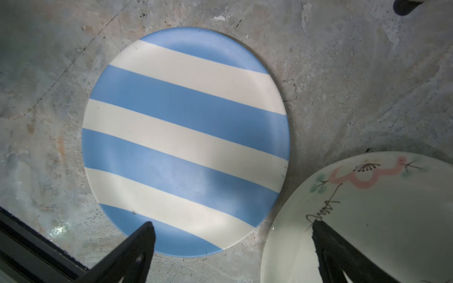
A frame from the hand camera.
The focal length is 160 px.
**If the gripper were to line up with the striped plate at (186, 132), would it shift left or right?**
Left

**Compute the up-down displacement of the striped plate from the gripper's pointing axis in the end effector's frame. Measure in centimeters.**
Up: 2.2cm

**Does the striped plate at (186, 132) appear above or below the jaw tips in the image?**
Above

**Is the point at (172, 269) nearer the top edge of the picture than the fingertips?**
No

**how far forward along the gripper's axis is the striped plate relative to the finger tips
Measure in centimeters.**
8.5cm

